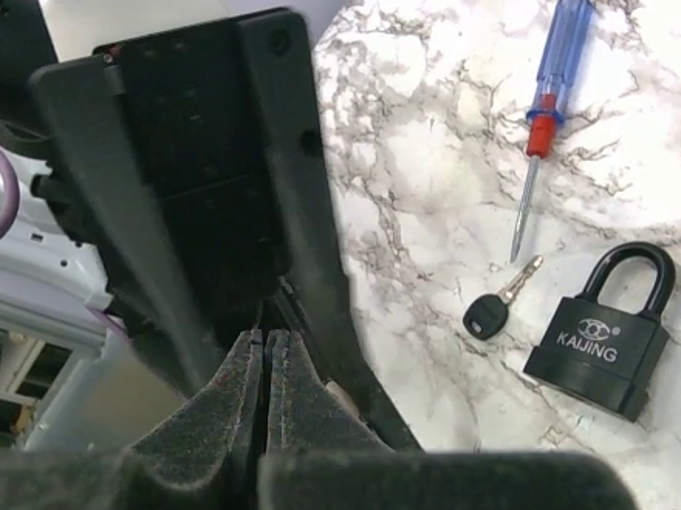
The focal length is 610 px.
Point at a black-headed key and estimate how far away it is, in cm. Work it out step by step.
Position in the image: (486, 316)
Endpoints: (470, 333), (541, 262)
Apparent size = √((541 − 470)² + (333 − 262)²) = 100 px
True size ≈ 6.1 cm
Depth = focal length × true size / apparent size = 610 × 6.1 / 100 = 37.2 cm
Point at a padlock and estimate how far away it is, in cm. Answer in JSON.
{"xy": [599, 353], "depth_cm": 29.4}
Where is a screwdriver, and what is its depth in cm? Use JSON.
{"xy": [571, 14], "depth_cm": 39.8}
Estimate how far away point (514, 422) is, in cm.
34.3
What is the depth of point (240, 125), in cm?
19.2
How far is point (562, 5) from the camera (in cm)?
40.4
